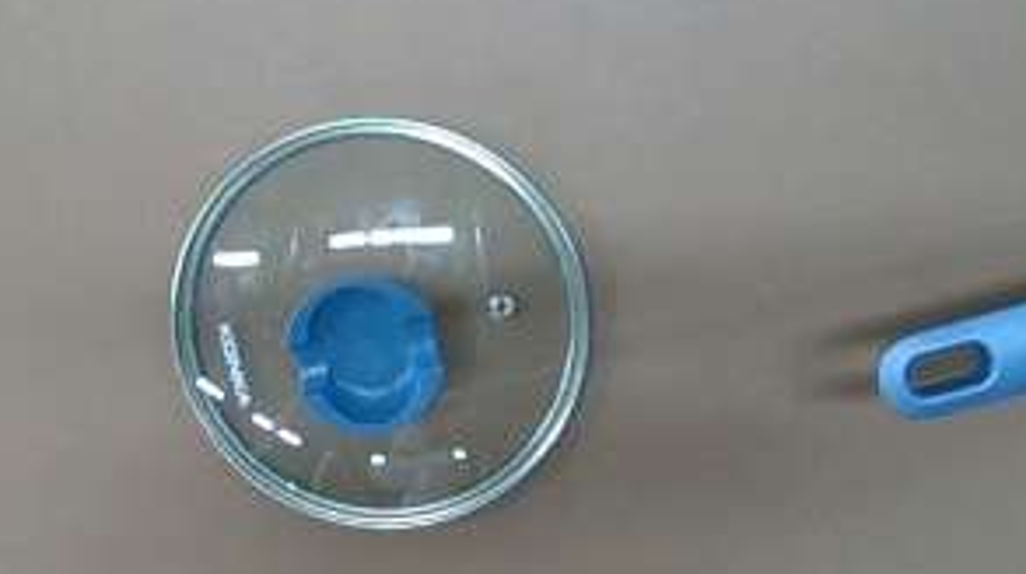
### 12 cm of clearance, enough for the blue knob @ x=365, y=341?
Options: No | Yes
Yes

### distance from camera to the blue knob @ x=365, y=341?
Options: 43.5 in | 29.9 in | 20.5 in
20.5 in

